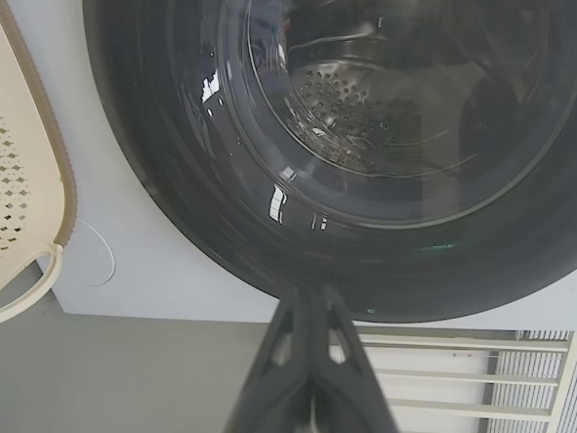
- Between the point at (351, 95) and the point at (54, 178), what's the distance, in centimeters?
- Measured point to point, the point at (351, 95) and the point at (54, 178) are 30.3 cm apart.
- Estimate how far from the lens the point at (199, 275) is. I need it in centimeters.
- The range from the camera to the point at (199, 275) is 55.7 cm.
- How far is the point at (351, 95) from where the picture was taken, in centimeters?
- Measured from the camera, the point at (351, 95) is 42.0 cm away.
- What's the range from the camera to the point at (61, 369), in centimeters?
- The camera is separated from the point at (61, 369) by 66.0 cm.
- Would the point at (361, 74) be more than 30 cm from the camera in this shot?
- yes
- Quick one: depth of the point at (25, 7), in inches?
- The point at (25, 7) has a depth from the camera of 16.5 in.
